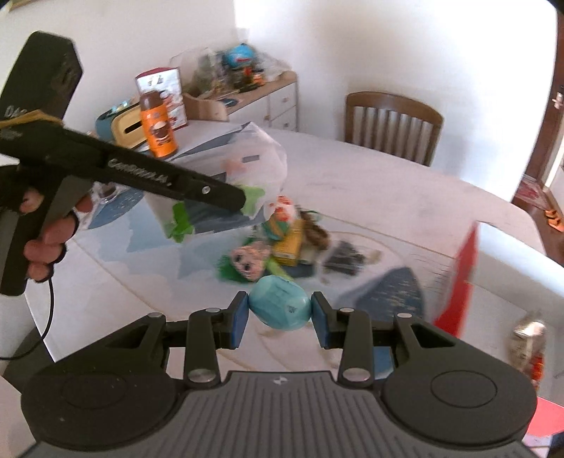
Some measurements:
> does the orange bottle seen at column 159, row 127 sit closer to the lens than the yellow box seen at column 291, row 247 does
no
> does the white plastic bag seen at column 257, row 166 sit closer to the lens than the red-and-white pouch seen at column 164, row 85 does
yes
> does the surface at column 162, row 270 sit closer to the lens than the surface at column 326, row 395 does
no
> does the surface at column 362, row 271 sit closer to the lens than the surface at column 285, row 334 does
no
